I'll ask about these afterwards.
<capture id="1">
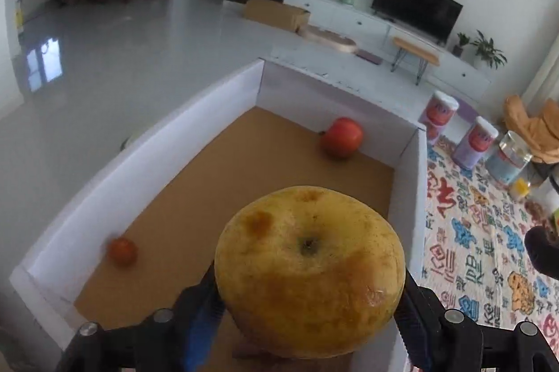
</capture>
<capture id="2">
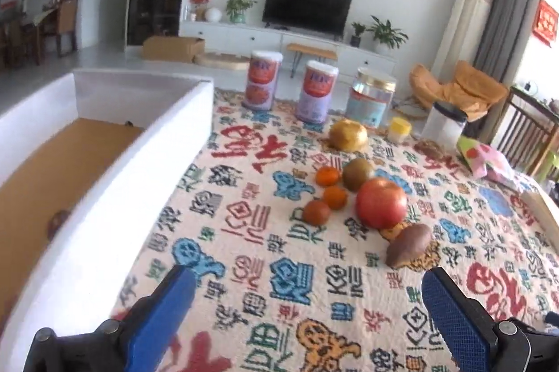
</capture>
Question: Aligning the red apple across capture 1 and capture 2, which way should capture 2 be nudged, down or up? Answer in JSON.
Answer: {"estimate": "up"}

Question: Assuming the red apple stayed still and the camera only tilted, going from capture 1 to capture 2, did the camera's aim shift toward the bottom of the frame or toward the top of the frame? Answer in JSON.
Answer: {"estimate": "toward the top of the frame"}

